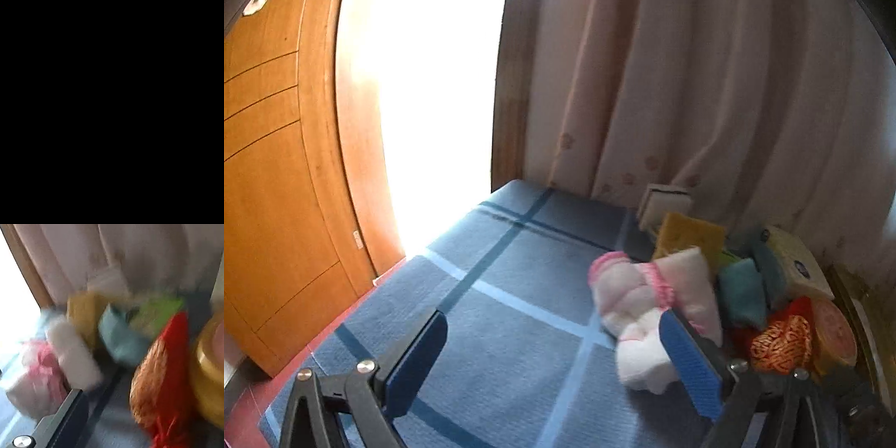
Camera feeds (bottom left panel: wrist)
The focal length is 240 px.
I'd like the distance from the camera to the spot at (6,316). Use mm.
1272
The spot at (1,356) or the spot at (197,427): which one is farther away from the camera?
spot at (1,356)
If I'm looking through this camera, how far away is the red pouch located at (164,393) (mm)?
144
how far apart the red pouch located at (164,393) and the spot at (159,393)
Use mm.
3
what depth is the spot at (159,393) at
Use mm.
145
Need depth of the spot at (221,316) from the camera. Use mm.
167
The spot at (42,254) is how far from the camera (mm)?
371
